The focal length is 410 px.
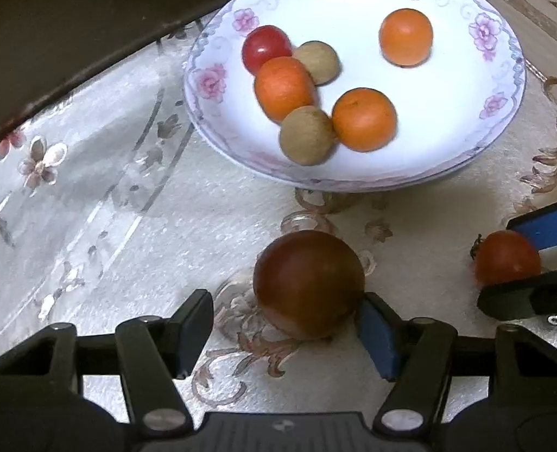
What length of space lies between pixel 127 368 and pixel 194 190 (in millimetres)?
132

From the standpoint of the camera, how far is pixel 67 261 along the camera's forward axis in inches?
7.74

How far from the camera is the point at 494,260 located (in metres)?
0.139

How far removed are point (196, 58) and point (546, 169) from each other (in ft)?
0.642

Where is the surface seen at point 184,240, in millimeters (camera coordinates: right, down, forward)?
(-45, 7, 192)

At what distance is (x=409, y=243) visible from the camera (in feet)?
0.564

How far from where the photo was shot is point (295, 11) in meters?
0.232

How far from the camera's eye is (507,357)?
7.8cm

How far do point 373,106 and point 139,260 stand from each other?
132 millimetres

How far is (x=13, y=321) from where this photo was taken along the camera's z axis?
184 millimetres

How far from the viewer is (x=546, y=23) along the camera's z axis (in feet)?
0.691

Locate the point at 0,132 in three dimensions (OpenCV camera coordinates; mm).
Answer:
(-204, -66, 241)

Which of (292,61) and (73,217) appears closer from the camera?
(292,61)

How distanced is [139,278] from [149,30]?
0.170 meters

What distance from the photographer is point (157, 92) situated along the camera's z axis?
23.7 centimetres

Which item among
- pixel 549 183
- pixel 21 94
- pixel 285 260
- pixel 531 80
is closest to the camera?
pixel 285 260

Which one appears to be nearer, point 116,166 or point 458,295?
point 458,295

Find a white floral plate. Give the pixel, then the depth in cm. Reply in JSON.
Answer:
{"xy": [491, 133], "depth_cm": 15.1}

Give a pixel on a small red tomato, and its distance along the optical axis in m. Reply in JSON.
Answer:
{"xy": [506, 258], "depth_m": 0.136}

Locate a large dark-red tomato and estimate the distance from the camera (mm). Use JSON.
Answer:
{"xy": [308, 282], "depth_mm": 139}
